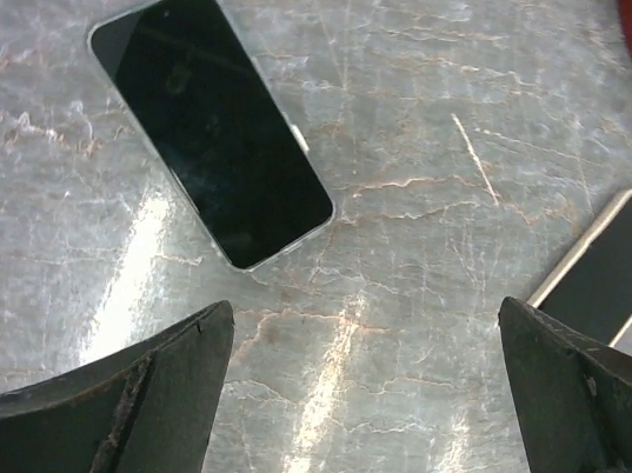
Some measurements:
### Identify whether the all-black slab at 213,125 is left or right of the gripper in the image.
left

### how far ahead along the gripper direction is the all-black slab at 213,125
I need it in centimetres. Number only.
13.3

